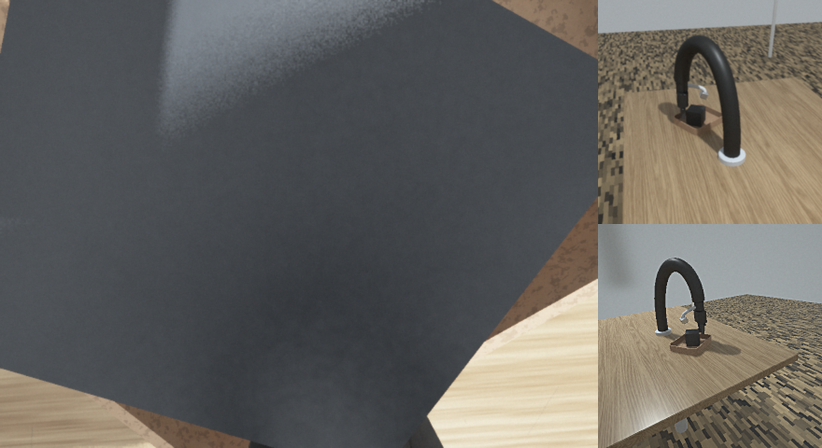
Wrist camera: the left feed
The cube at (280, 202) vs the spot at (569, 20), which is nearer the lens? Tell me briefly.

Pretty sure it's the cube at (280, 202).

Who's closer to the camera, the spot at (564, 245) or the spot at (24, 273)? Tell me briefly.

The spot at (24, 273) is nearer.

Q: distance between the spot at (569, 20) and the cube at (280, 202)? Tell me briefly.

They're about 8.9 cm apart.

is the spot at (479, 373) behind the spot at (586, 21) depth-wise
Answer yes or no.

Yes

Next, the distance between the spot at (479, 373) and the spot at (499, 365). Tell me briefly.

I get 0.6 cm.

